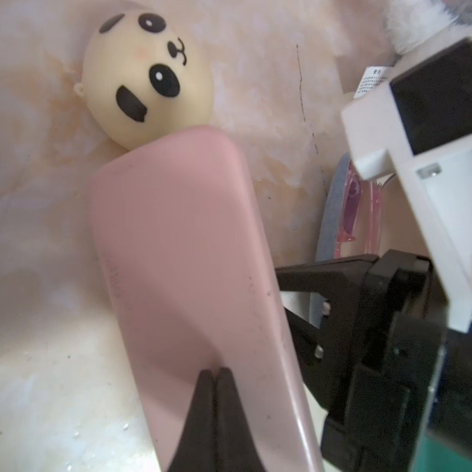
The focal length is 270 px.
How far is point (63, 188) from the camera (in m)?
0.135
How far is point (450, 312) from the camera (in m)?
0.090
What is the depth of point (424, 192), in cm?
9.4
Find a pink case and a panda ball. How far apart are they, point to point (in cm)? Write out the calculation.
Pink case: pixel (176, 222), depth ≈ 9.1 cm
Panda ball: pixel (145, 87), depth ≈ 11.9 cm
Gap in the image plane ≈ 6.1 cm
Depth gap = 11.9 − 9.1 = 2.8 cm
Total distance = √(gap in the image plane² + depth gap²) = √(6.1² + 2.8²) = 6.7 cm
